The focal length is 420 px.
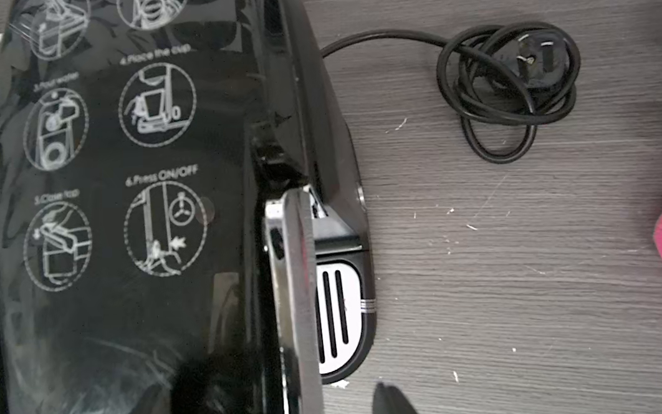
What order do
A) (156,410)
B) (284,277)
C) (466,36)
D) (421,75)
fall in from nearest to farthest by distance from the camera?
1. (156,410)
2. (284,277)
3. (466,36)
4. (421,75)

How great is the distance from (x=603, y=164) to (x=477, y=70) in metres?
0.104

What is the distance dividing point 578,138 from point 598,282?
0.305 feet

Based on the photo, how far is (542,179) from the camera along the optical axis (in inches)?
12.60

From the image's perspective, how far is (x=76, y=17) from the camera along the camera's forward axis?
11.8 centimetres

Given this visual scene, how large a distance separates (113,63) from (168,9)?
0.072 feet

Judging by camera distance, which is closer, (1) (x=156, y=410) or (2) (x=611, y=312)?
(1) (x=156, y=410)

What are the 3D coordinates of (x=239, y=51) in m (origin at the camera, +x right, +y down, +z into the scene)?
(-0.026, -0.040, 0.109)

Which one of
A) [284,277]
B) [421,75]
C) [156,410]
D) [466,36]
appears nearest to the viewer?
[156,410]

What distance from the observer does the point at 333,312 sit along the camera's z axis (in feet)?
1.038

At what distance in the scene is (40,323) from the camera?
0.104 m

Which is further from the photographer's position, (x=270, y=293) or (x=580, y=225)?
(x=580, y=225)

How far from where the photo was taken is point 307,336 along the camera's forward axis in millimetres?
111

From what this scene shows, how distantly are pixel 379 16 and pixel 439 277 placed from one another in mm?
202

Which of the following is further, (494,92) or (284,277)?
(494,92)

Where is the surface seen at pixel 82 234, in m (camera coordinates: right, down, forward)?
(-0.068, 0.007, 0.108)

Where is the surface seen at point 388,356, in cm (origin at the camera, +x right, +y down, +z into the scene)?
(3.9, 10.0, 32.3)

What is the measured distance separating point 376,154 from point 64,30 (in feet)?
0.819

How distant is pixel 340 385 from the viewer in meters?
0.325

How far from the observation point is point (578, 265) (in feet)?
1.022

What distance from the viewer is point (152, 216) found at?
0.349 feet

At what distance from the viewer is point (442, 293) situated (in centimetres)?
32.2
